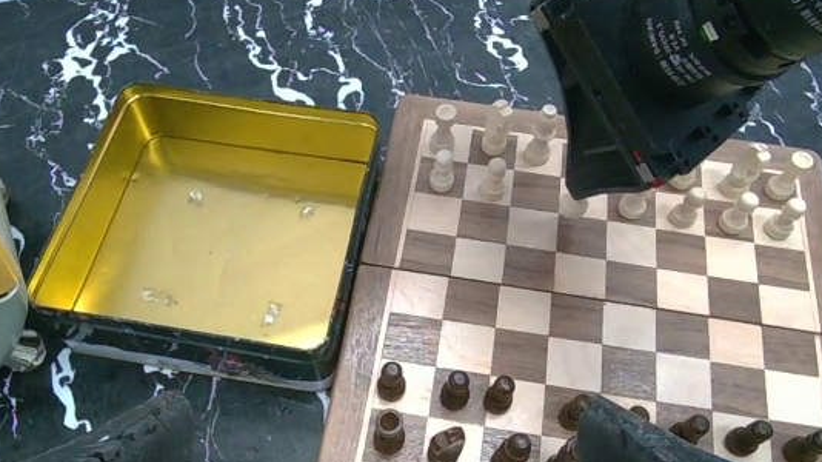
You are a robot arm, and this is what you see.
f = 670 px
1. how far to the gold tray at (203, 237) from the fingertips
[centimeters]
31.8
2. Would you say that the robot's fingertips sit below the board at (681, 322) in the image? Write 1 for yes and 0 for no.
1
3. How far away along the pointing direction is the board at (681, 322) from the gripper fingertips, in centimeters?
16.8
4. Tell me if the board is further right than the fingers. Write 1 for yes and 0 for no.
1
